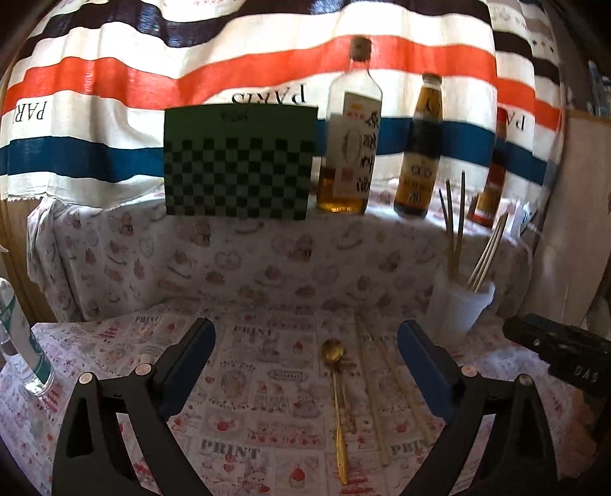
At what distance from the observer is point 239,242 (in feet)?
0.952

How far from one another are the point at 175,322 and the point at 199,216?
5.93 inches

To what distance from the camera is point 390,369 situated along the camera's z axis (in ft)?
0.825

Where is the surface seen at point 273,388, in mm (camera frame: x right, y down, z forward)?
(-32, 141, 219)

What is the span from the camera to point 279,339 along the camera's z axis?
28.7cm

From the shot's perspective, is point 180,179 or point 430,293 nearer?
point 180,179

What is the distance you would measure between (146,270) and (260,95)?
0.321 m

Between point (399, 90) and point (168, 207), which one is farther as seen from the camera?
point (399, 90)

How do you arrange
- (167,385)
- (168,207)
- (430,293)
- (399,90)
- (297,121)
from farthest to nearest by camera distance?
(430,293) → (399,90) → (168,207) → (297,121) → (167,385)

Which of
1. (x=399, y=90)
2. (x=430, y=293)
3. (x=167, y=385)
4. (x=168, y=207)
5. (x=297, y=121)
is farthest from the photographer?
(x=430, y=293)

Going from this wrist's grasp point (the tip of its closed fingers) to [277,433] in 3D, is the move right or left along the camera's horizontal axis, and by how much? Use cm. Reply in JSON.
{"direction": "left", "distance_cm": 2.4}

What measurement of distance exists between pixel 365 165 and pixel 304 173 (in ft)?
0.305

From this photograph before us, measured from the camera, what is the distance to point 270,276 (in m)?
0.315

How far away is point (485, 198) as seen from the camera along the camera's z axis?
0.338 metres

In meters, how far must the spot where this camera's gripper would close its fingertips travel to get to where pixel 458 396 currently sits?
0.092

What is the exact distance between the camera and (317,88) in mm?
277

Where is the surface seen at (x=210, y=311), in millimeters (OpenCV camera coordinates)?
(-136, 83, 317)

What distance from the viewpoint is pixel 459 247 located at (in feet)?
0.793

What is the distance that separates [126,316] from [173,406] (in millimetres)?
346

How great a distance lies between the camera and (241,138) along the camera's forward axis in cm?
21.8

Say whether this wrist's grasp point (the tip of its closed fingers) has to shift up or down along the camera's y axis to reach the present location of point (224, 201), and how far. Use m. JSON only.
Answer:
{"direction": "up", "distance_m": 0.095}

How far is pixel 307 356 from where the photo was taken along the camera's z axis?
266mm

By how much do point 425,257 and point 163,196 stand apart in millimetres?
407

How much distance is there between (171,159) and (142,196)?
0.130m

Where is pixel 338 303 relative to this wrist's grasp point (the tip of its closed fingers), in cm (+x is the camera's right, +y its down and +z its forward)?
(5.3, 4.0, 22.1)

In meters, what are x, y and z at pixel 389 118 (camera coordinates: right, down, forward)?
(0.128, -0.205, 0.293)

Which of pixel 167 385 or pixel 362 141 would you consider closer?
pixel 167 385
